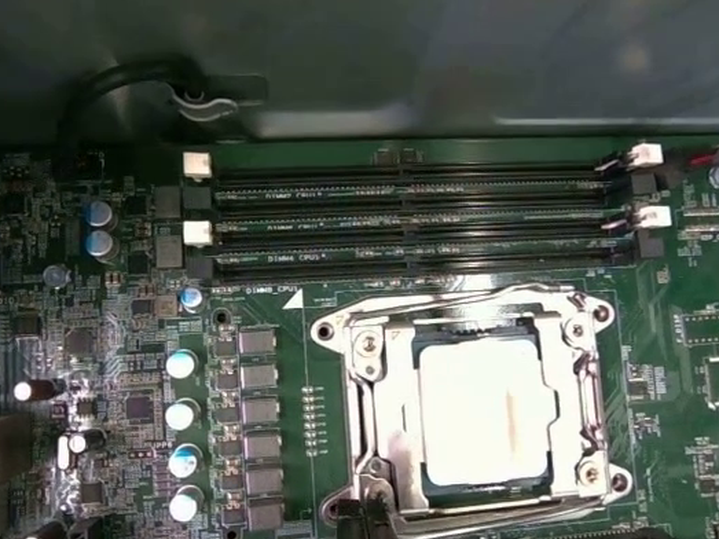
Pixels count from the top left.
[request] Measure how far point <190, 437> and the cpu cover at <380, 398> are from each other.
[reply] 5.9 cm
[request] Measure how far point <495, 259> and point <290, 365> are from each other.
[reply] 7.6 cm
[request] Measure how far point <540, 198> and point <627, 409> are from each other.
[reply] 7.7 cm
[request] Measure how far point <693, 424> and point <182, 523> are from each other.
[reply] 17.2 cm
